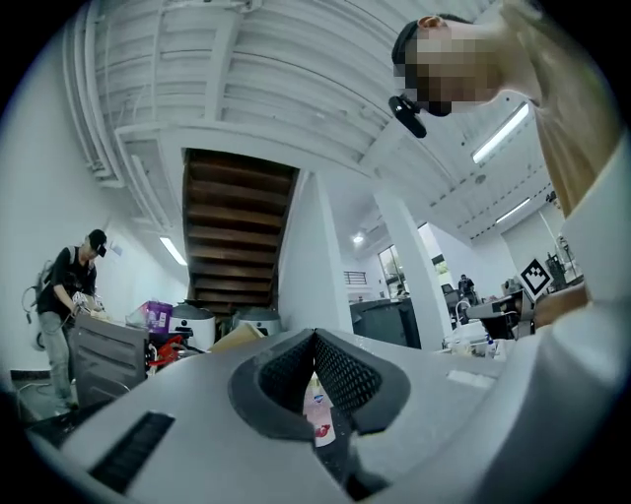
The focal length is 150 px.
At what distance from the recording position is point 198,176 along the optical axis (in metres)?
1.35

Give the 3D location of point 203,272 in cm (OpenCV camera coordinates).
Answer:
(-163.1, 27.3, 186.2)

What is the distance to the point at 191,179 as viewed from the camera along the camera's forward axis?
1.34m

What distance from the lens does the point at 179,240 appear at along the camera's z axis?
2.38 meters

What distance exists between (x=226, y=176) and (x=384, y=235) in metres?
6.57

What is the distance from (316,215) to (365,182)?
887 millimetres

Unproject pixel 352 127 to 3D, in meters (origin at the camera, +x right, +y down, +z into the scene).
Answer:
(0.405, -1.398, 1.331)

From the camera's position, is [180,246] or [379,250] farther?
[379,250]

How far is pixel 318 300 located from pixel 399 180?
2.19m

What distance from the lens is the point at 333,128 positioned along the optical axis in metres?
1.34

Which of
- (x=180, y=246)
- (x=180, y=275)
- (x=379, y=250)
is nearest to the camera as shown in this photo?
(x=180, y=246)

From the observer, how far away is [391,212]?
64.54 inches

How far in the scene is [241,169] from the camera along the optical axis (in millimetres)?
1425

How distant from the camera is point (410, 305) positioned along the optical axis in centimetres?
143.1

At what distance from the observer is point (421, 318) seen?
1163 mm

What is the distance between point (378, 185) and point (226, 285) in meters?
2.66

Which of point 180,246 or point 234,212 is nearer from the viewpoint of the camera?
point 234,212
